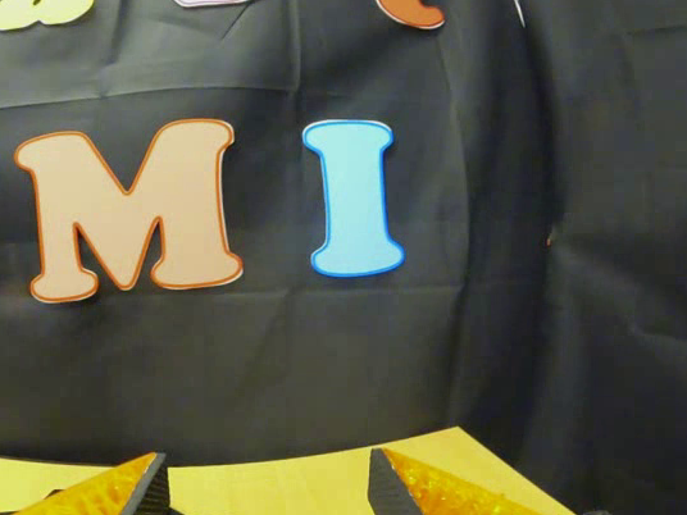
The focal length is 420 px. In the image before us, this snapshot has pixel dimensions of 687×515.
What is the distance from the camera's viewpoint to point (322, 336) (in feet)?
2.23

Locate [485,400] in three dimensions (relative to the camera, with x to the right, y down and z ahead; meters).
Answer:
(0.309, 0.321, 0.804)

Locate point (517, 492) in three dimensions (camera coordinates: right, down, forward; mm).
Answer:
(276, 366, 488)

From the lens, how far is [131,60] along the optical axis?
0.58m

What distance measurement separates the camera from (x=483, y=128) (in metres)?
0.78

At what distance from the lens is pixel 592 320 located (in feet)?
2.52

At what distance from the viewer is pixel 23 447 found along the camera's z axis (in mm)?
511

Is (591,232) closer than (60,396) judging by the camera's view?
No

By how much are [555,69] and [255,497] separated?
3.730ft

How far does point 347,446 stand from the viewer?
0.69m

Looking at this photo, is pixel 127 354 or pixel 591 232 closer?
pixel 127 354

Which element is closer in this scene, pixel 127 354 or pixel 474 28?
pixel 127 354

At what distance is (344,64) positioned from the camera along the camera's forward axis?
0.70 m

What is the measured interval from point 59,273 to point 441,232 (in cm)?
64.9

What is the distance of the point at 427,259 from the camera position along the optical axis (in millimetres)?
740

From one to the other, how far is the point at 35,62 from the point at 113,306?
521 mm

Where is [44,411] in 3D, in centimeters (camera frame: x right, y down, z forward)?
(-49.4, 28.8, 53.2)

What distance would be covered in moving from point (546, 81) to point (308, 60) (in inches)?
22.78

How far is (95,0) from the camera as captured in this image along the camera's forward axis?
54.2cm

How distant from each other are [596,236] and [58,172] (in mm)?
997

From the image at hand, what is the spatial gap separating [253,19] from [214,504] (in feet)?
2.95
